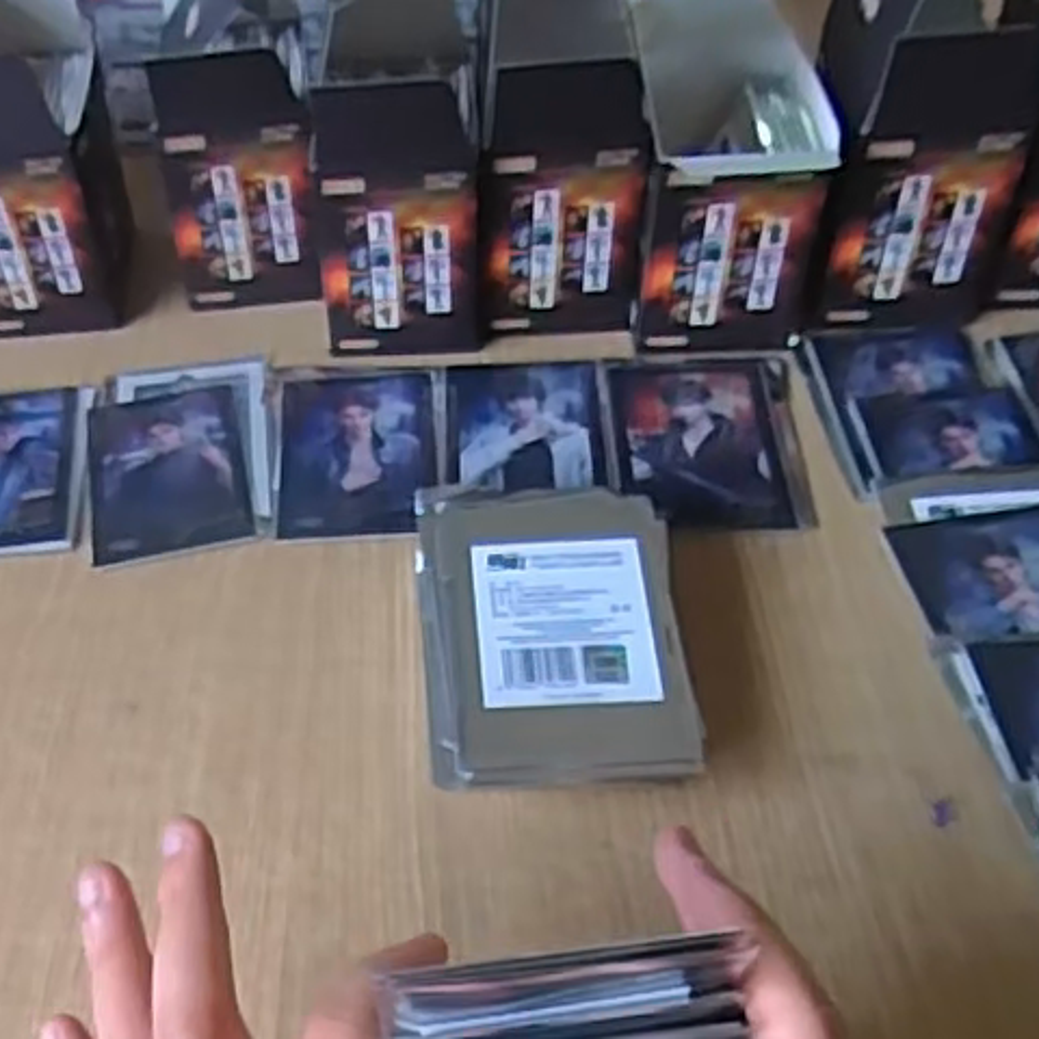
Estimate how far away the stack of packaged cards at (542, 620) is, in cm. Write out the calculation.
Endpoints: (559, 491), (559, 784)
Real span ≈ 10.8 cm
Span in the image = 784 - 491 = 293 px
Focal length ≈ 1210 px
Depth = focal length × real span / span in the image = 1210 × 10.8 / 293 = 44.6 cm
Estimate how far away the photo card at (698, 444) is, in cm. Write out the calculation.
Endpoints: (614, 443), (797, 444)
Real span ≈ 8.0 cm
Span in the image = √((797 - 614)² + (444 - 443)²) = 183 px
Depth = focal length × real span / span in the image = 1210 × 8.0 / 183 = 52.9 cm
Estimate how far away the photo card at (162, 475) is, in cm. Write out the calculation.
Endpoints: (89, 487), (247, 459)
Real span ≈ 7.2 cm
Span in the image = √((247 - 89)² + (487 - 459)²) = 160 px
Depth = focal length × real span / span in the image = 1210 × 7.2 / 160 = 54.5 cm
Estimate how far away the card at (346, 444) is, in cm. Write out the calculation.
Endpoints: (356, 371), (356, 535)
Real span ≈ 7.3 cm
Span in the image = 535 - 371 = 164 px
Depth = focal length × real span / span in the image = 1210 × 7.3 / 164 = 53.9 cm
